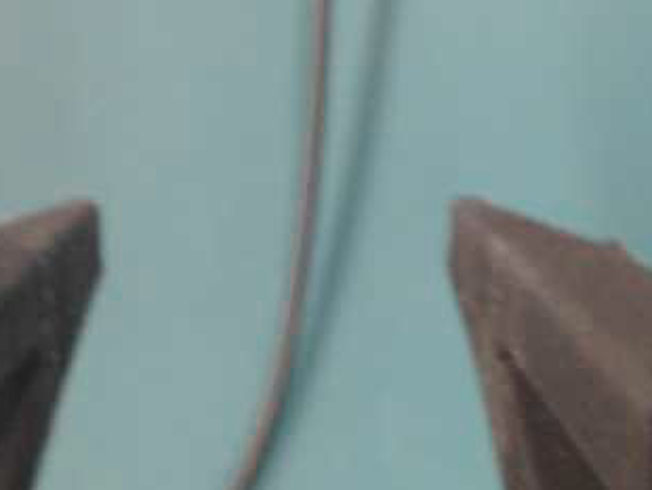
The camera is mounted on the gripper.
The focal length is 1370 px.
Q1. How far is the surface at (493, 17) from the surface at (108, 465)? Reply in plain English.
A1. 0.113 meters or so.

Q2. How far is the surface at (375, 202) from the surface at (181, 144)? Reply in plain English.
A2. 0.040 meters or so.

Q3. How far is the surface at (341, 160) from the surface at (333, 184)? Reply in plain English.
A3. 0.005 meters or so.

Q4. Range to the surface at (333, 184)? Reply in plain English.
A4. About 0.263 meters from the camera.

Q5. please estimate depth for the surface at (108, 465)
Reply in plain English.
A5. It's roughly 0.256 meters from the lens.

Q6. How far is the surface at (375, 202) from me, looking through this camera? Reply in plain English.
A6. Around 0.262 meters.

